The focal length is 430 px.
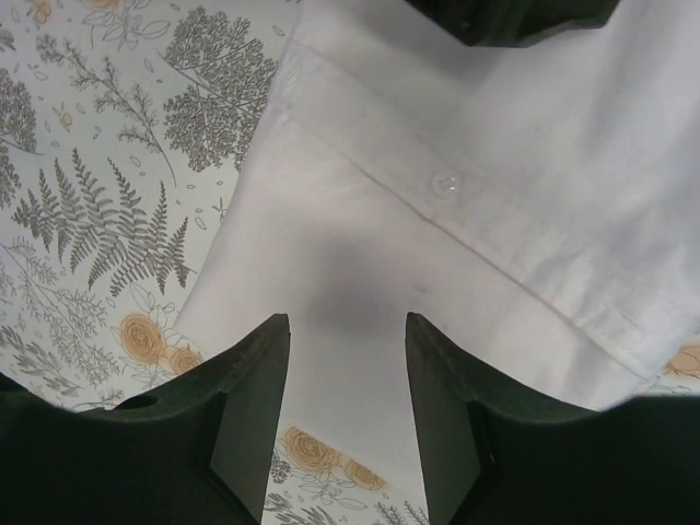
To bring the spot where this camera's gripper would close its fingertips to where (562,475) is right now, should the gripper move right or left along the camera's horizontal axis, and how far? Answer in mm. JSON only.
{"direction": "right", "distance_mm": 24}

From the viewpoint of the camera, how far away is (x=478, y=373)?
0.091 meters

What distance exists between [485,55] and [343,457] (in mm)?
254

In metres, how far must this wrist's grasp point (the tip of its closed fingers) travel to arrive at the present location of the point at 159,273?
0.196

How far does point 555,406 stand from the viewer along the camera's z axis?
7.4cm

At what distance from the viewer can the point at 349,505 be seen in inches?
11.77

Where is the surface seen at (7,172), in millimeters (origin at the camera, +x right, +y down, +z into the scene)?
(-252, -70, 312)

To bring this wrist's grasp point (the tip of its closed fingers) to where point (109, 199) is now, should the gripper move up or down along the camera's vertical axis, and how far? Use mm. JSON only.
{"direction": "up", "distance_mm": 65}

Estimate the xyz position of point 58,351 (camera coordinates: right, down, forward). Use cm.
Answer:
(-23.8, 6.9, 34.6)

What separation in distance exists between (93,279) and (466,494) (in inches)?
12.67

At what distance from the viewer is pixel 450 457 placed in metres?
0.083

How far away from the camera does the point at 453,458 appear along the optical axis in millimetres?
81

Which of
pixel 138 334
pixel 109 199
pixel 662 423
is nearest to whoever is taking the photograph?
pixel 662 423

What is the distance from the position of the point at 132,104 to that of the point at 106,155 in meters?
0.041

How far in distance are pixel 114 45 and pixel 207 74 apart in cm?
6.7

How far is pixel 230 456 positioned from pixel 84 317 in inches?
12.14

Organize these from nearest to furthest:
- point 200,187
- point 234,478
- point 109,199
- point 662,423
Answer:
point 662,423
point 234,478
point 200,187
point 109,199

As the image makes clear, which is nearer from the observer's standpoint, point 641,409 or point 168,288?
point 641,409

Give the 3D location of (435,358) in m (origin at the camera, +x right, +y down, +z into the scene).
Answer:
(0.020, 0.022, 0.102)

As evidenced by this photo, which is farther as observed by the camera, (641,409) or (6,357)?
(6,357)

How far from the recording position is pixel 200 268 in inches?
11.14

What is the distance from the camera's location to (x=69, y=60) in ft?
0.893

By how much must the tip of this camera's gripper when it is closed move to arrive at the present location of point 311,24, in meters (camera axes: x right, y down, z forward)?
(-0.018, -0.137, 0.058)

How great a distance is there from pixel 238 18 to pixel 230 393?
8.85 inches

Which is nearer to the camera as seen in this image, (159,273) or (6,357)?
(159,273)

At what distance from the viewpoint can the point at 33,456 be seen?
3.5cm

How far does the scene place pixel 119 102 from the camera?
269 millimetres
